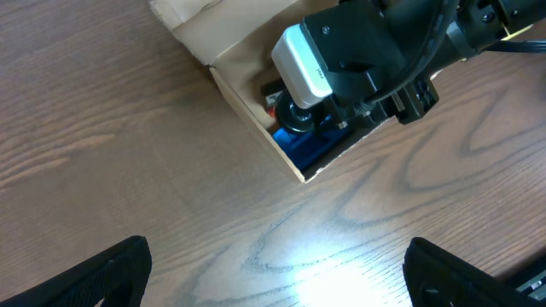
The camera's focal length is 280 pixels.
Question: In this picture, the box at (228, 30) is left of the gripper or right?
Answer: Left.

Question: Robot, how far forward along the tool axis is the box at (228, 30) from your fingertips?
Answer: Roughly 0.212 m.

